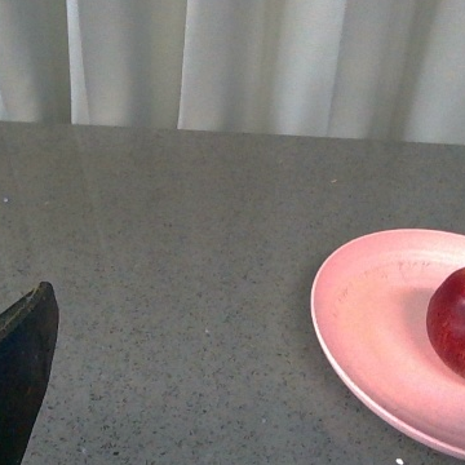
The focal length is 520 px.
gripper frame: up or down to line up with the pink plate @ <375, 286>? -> Down
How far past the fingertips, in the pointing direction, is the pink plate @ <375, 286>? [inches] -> 10.9 inches
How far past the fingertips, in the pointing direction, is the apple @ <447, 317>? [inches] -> 7.5 inches
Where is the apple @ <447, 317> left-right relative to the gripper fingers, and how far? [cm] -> Right: 15.6 centimetres
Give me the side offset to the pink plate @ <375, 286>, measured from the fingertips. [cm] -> Right: 13.6 centimetres
